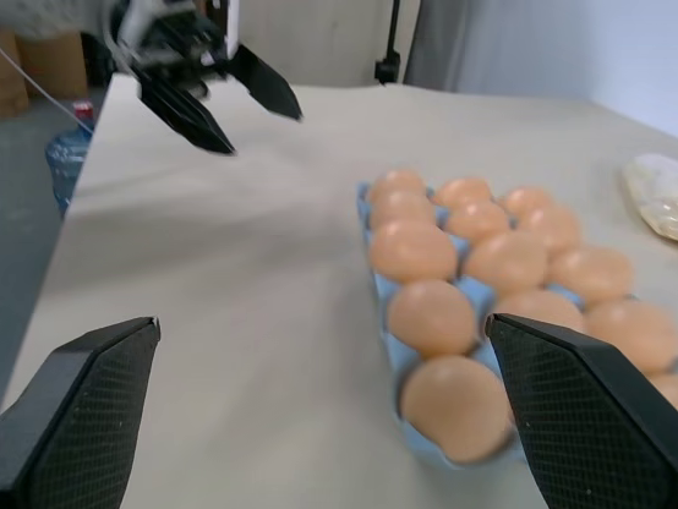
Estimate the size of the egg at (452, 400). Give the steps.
Actual size ≈ 4.4 cm
Edges: (417, 369), (504, 446)
Size in pixels = sqrt((504 - 417)^2 + (446 - 369)^2) = 116 px
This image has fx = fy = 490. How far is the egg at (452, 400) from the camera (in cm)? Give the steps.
Distance from the camera = focal length * actual size / size in pixels = 490 * 4.4 / 116 = 18.6 cm
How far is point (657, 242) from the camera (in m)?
0.403
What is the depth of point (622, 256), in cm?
28.0
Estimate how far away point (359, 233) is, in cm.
36.8
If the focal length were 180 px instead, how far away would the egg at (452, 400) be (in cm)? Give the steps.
Distance from the camera = focal length * actual size / size in pixels = 180 * 4.4 / 116 = 6.8 cm
